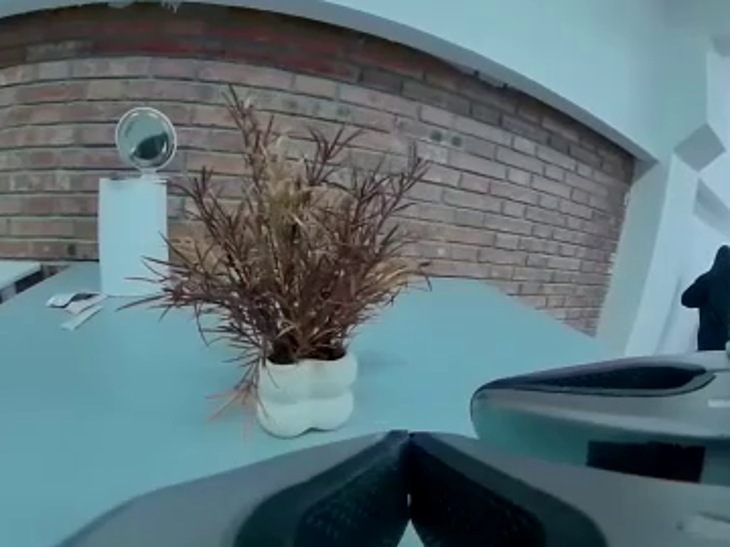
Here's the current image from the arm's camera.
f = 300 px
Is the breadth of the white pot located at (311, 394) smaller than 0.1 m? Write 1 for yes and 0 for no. 1
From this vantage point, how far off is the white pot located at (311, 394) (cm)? Around 24.8 cm.
